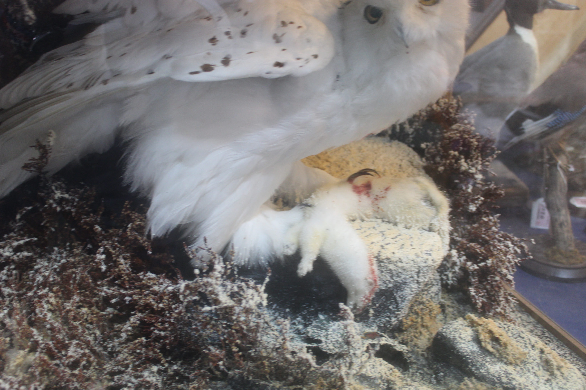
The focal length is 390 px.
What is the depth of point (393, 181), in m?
0.37
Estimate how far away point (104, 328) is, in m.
0.31
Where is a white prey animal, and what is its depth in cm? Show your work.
Pixel: (362, 206)
Endpoints: (297, 268), (436, 187)
Span in pixels = sqrt((436 - 297)**2 + (268 - 187)**2) = 161 px
True span ~ 14.5 cm
Distance from the camera = focal length * true span / span in pixels = 390 * 14.5 / 161 = 35.1 cm
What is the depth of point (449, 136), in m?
0.36
